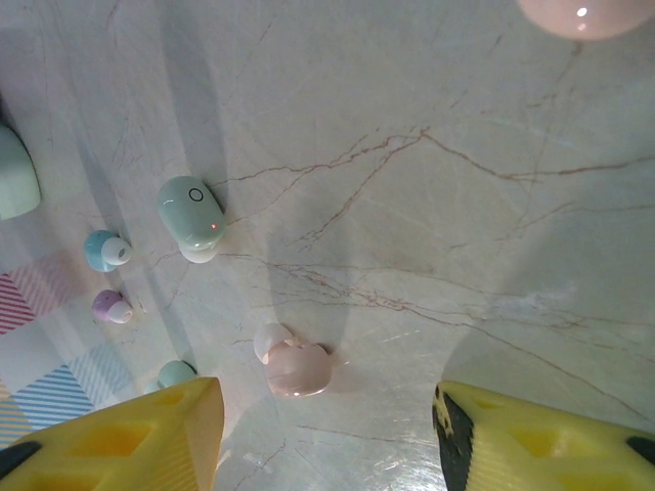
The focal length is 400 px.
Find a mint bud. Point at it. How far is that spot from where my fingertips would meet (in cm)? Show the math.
Where the fingertips would meet: at (329, 398), depth ≈ 9.3 cm
Mint bud: at (191, 215), depth ≈ 10.9 cm
Ahead = object depth - fingertip depth = 10.9 - 9.3 = 1.6 cm
Right of the fingertips ≈ -3.7 cm
Down from the fingertips ≈ -4.4 cm
Distance = √(ahead² + right² + down²) = √(1.6² + (-3.7)² + (-4.4)²) = 6.0 cm
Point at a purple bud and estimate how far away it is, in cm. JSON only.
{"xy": [108, 306], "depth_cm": 22.1}
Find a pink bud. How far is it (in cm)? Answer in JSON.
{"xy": [297, 368], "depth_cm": 10.9}
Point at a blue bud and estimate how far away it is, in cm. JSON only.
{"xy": [105, 250], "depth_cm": 17.8}
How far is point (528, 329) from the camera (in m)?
0.07
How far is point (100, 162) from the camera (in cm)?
16.3
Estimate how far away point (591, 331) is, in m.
0.06
